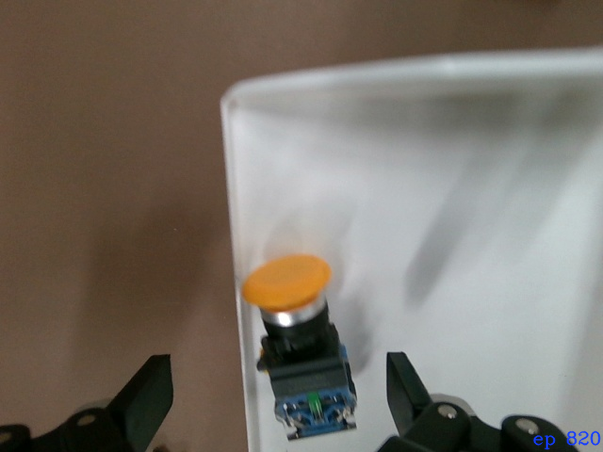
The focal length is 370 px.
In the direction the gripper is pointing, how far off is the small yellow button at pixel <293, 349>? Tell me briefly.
Estimated 8.4 centimeters.

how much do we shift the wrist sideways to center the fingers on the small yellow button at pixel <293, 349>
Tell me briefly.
About 0.5 centimeters to the right, I think.

